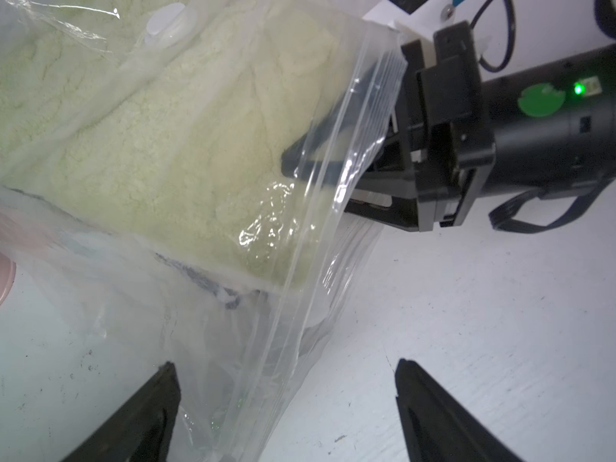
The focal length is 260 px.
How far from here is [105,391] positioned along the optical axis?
0.25m

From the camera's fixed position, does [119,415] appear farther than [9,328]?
No

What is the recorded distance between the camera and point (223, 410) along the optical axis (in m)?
0.23

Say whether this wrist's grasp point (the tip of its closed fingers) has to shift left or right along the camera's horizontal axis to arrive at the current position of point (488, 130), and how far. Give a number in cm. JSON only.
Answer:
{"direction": "right", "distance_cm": 7.8}

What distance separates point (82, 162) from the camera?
0.17 metres

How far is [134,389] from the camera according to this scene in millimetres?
247

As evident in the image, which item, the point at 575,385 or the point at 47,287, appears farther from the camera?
the point at 47,287

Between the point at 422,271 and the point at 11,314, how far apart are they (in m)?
0.47

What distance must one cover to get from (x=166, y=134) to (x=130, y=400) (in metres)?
0.16

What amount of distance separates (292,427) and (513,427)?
0.565ft

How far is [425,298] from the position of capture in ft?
0.81

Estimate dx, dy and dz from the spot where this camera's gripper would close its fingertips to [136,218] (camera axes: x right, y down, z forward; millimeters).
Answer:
(-107, -57, 68)

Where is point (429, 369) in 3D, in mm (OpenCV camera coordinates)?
(102, 110, 228)

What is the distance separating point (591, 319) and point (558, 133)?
0.20 meters

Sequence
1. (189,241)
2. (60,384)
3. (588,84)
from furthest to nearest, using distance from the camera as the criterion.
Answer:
(60,384) → (189,241) → (588,84)

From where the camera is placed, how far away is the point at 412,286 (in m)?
0.25

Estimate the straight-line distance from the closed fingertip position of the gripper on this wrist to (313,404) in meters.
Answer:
0.16

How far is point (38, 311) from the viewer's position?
0.28 metres

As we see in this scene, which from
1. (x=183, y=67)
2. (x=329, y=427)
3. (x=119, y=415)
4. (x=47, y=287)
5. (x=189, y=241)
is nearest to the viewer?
(x=119, y=415)

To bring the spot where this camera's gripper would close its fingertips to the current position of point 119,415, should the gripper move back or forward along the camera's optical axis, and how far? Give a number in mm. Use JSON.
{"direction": "back", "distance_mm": 29}

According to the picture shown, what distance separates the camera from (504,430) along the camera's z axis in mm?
211

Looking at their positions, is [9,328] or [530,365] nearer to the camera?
[530,365]

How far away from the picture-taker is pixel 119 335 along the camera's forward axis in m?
0.27

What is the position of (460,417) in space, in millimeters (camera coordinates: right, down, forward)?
(39, 46, 71)

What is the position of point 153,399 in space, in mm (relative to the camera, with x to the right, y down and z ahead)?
(-46, 47, 75)

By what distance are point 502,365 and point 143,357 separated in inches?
12.97

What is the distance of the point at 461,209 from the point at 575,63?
0.07 metres
